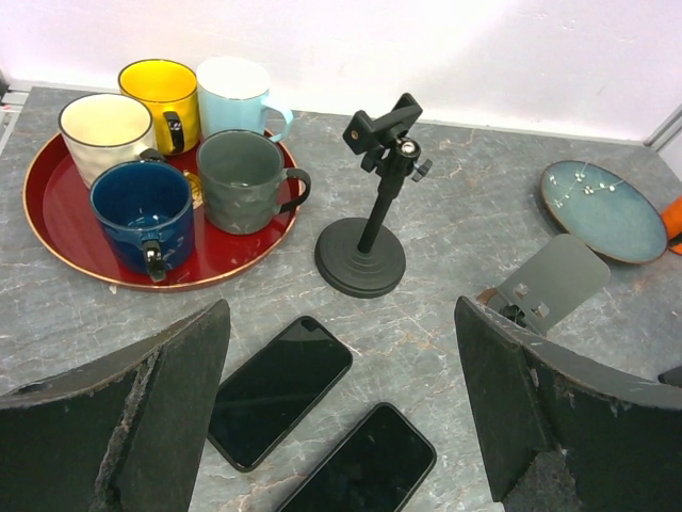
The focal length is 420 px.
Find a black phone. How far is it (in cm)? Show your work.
Position in the image: (275, 388)
Edges: (216, 448), (328, 331)
Size in pixels = √((328 − 216)² + (448 − 331)²) = 162 px
Real size ≈ 15.0 cm
Distance from the camera = focal length × real size / size in pixels = 420 × 15.0 / 162 = 38.9 cm
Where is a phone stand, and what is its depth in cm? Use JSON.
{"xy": [358, 253], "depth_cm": 49.3}
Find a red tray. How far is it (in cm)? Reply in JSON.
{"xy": [62, 221], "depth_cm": 45.0}
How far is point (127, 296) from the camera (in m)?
0.422
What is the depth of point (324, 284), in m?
0.482
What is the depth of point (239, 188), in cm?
42.0
